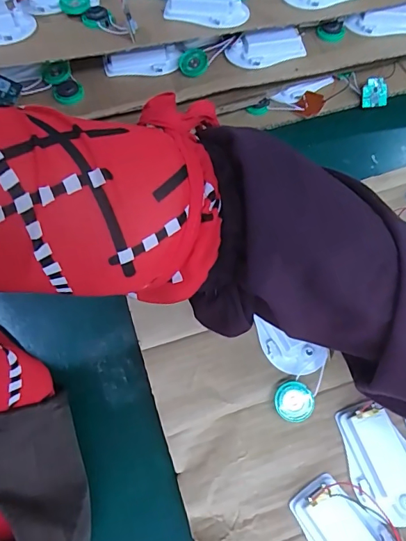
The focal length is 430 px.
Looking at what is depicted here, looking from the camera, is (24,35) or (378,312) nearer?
(378,312)

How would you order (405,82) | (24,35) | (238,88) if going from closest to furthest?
(24,35), (238,88), (405,82)

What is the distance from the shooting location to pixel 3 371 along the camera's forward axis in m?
0.21

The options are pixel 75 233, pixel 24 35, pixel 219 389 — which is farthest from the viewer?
pixel 24 35

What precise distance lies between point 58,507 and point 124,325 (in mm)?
151

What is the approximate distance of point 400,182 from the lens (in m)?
0.43

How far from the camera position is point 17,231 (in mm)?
166

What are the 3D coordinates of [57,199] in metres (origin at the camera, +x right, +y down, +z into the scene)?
(-0.057, -0.027, 0.169)

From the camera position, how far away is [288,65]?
17.04 inches

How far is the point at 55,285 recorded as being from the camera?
193 mm

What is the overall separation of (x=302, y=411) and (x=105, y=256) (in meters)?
0.21

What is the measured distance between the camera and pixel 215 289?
23.3cm

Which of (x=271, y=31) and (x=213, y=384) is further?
(x=271, y=31)

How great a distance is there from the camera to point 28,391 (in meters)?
0.24

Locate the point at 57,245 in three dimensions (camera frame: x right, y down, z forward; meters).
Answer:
(-0.059, -0.010, 0.175)

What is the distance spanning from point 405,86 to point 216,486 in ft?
1.50

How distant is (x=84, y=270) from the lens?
7.34 inches

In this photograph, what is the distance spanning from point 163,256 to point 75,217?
0.04 meters

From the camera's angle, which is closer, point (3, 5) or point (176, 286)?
point (176, 286)

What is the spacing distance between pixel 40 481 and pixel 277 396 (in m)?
0.17

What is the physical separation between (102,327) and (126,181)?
212 mm

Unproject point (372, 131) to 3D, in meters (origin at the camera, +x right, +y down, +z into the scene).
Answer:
(0.185, -0.152, 0.473)

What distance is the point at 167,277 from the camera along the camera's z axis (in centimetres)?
20.7
